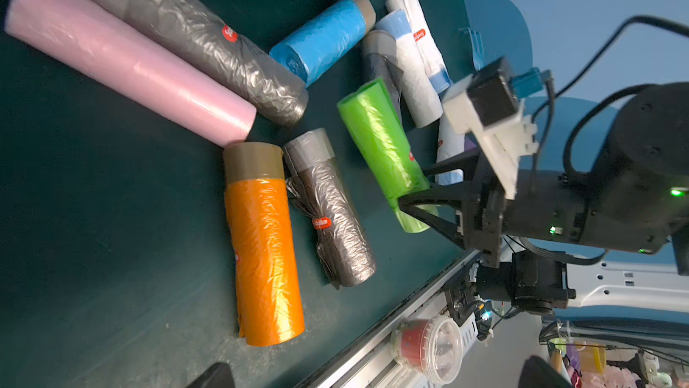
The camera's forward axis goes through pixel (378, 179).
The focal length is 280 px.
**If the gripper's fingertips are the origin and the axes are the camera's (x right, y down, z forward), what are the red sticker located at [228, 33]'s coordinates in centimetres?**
(-11.0, -16.9, 11.9)

